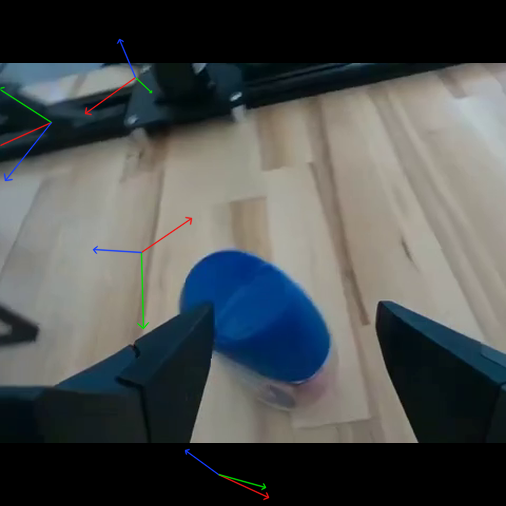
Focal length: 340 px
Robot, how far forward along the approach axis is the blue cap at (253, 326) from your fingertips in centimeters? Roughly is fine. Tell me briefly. 1 centimetre in the pointing direction.
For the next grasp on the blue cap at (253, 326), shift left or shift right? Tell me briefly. Easy: left.
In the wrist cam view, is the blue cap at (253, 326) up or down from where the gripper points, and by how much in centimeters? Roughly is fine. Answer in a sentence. Shift 1 centimetre down to line up.
